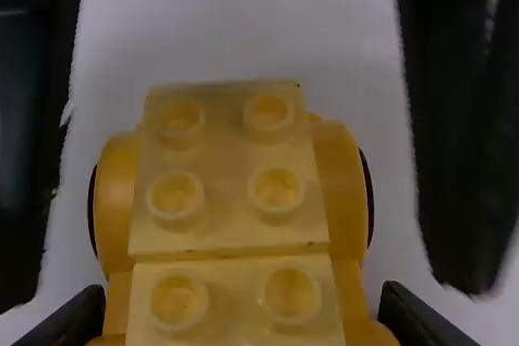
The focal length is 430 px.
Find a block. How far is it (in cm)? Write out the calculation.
Location: (242, 333)
Edge pixels: (128, 332), (342, 332)
Span in the image = 342 - 128 = 214 px
Physical span ≈ 2.9 cm
Distance from the camera = focal length × physical span / span in the image = 430 × 2.9 / 214 = 5.8 cm
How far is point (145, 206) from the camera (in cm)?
6.8
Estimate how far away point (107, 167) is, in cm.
8.6
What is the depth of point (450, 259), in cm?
7.0
